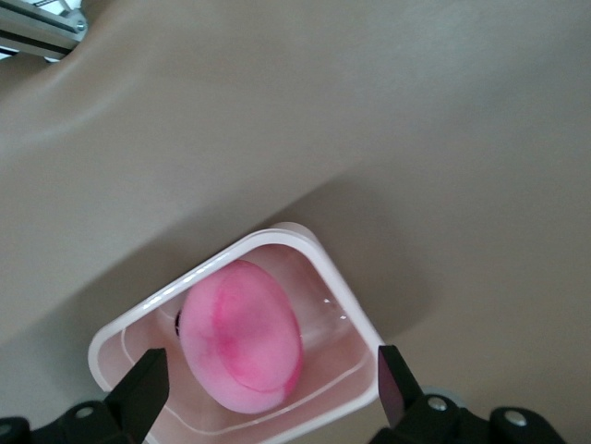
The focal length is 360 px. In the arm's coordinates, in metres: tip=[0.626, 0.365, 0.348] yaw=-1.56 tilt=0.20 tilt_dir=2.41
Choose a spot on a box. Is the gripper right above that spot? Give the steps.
Box: at (327, 277)
Going straight down, the gripper lands at: (321, 201)
Gap right in the picture ≈ 0.015 m
Gap up in the picture ≈ -0.049 m
Picture right, in the arm's axes = (cos(yaw), sin(yaw)) = (cos(-1.56), sin(-1.56)) = (0.011, -1.000)
Picture up, in the arm's axes = (-sin(yaw), cos(yaw)) = (1.000, 0.011)
Move = gap right · picture right + gap up · picture up = 0.015 · (0.011, -1.000) + (-0.049) · (1.000, 0.011) = (-0.049, -0.016) m
New position = tip + move = (0.626, 0.365) + (-0.049, -0.016) = (0.577, 0.349) m
Length of the move = √((-0.049)² + (-0.016)²) = 0.052 m
Lined up (within 0.02 m)? 0.052 ≥ 0.02, so no
